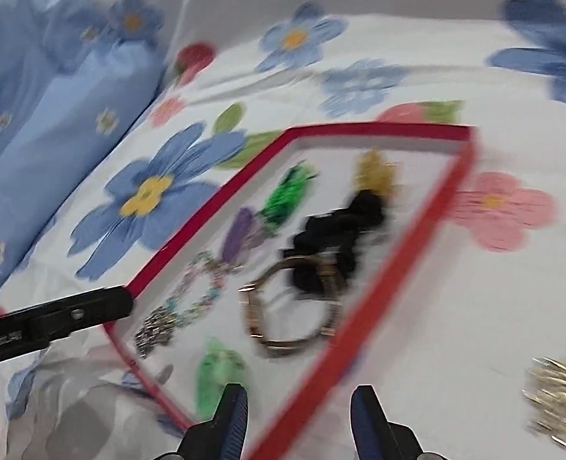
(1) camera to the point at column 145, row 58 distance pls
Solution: About 677 mm
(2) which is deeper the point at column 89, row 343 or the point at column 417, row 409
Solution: The point at column 89, row 343
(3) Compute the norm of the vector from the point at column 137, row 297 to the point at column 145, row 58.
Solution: About 591 mm
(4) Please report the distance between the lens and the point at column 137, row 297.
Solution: About 310 mm
